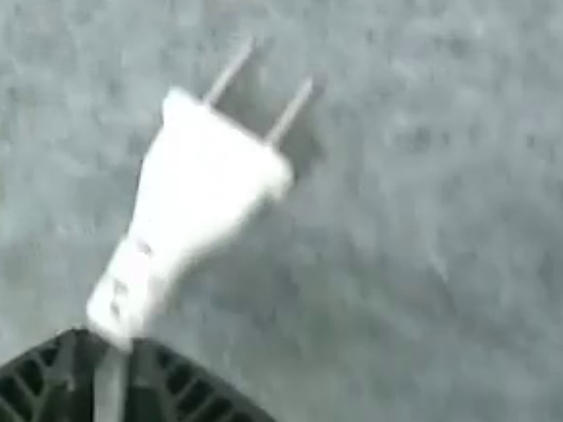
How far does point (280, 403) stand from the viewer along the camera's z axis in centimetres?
15.5

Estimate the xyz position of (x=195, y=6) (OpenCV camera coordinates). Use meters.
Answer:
(-0.016, -0.038, 0.163)

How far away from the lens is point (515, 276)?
15.5 cm

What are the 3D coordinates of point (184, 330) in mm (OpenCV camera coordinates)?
(-17, 22, 157)

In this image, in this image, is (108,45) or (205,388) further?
(108,45)

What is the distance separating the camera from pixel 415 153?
15.8cm

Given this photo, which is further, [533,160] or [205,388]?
[533,160]

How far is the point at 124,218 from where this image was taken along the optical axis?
160 mm

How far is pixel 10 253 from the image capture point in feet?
0.526

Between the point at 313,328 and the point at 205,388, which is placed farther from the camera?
the point at 313,328

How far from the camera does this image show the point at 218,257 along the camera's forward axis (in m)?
0.158

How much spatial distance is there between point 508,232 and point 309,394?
0.142ft

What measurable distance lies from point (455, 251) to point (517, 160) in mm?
18

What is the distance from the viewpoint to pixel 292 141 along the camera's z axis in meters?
0.160

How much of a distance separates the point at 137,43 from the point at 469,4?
59 millimetres

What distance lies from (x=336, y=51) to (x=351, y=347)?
0.053 meters

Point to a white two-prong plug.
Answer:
(199, 193)

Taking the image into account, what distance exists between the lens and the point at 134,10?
164mm
